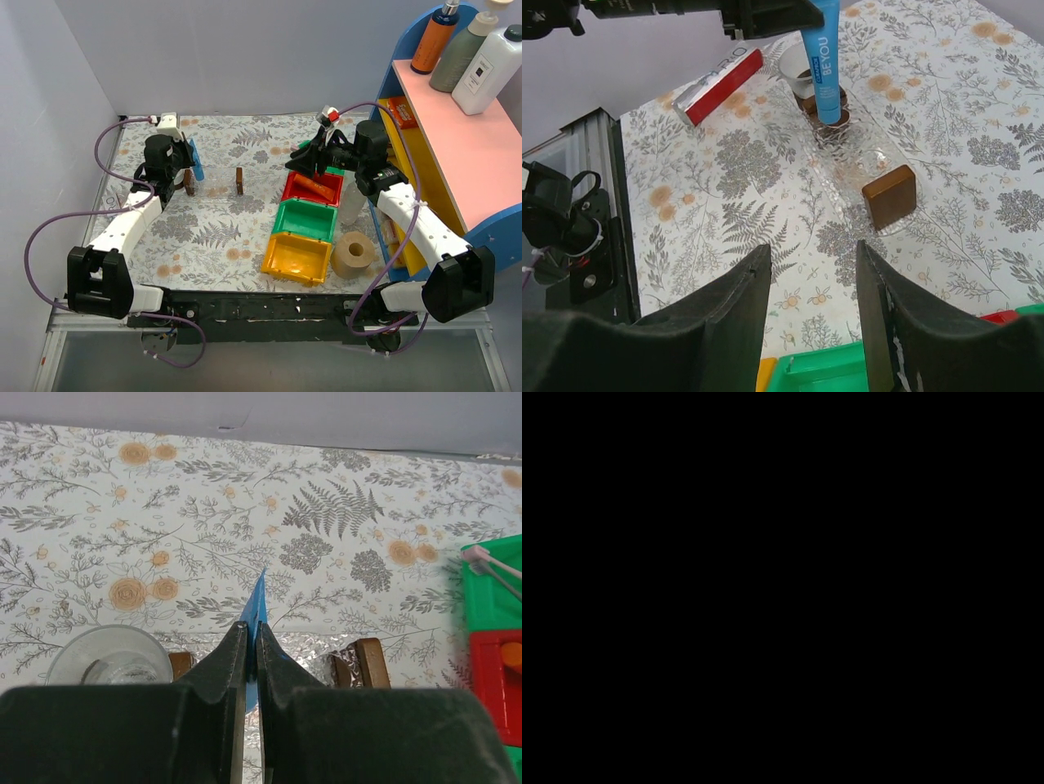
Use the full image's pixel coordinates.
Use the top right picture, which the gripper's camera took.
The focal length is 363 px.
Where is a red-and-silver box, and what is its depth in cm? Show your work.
Pixel: (719, 86)
Endpoints: (680, 116), (757, 49)
Apparent size = √((757 − 680)² + (116 − 49)²) = 102 px
True size ≈ 18.9 cm
Depth = focal length × true size / apparent size = 363 × 18.9 / 102 = 67.3 cm
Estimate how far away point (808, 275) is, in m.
0.45
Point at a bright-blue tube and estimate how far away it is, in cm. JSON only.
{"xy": [823, 52], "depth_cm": 38.3}
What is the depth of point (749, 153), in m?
0.58
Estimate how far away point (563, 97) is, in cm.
69.9
